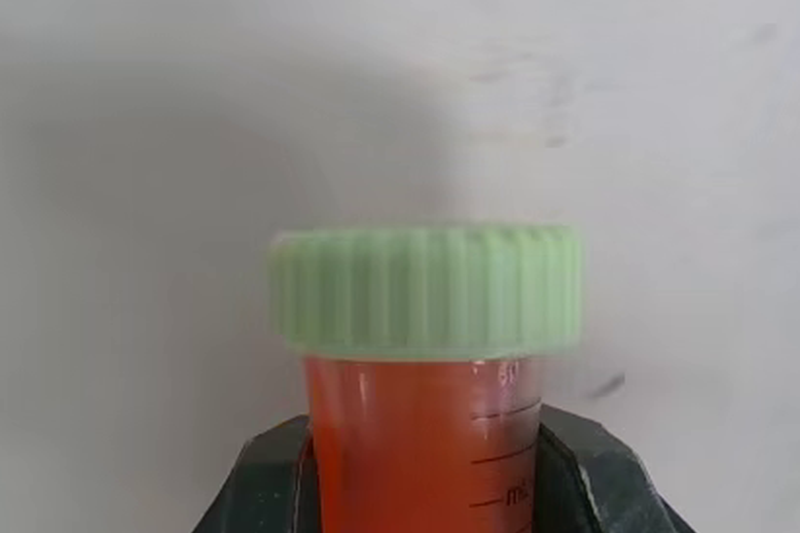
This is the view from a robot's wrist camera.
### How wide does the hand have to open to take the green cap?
0.013 metres.

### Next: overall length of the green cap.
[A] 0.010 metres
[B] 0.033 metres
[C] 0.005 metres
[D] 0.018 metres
[B] 0.033 metres

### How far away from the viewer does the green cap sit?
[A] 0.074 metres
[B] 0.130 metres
[A] 0.074 metres

